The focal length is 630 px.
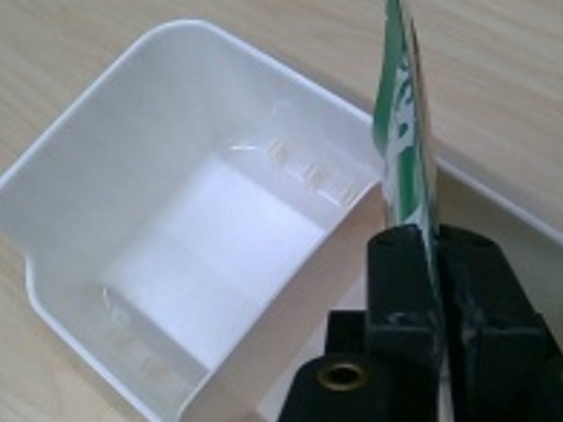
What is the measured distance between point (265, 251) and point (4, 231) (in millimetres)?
120

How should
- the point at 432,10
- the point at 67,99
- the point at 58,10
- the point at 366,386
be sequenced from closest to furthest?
the point at 366,386 < the point at 432,10 < the point at 67,99 < the point at 58,10

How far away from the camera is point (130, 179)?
1.051 ft

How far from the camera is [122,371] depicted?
0.944 feet

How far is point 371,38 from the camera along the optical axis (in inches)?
14.61

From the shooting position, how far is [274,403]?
0.966 feet

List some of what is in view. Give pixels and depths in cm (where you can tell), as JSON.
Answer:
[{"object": "bin", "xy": [84, 127], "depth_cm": 28.3}, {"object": "pouch", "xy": [403, 113]}]

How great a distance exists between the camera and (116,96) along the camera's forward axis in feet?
0.940

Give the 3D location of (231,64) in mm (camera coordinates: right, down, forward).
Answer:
(-22, -67, 292)

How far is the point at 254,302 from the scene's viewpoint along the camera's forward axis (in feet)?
1.051

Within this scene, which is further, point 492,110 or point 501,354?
point 492,110

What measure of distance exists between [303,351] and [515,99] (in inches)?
7.02

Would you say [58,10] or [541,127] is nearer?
[541,127]

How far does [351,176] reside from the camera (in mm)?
317

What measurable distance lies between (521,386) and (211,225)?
0.281 metres

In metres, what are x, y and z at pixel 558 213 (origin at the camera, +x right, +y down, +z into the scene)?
(0.140, 0.001, 0.301)

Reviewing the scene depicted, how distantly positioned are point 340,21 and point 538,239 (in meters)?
0.217

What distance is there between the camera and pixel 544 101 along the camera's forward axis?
0.327 m
